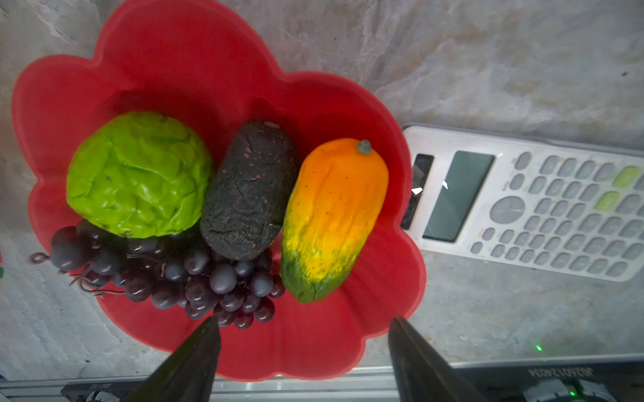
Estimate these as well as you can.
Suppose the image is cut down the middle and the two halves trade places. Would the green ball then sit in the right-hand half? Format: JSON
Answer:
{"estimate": "yes"}
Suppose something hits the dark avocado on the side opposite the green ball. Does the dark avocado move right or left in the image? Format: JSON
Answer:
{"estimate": "left"}
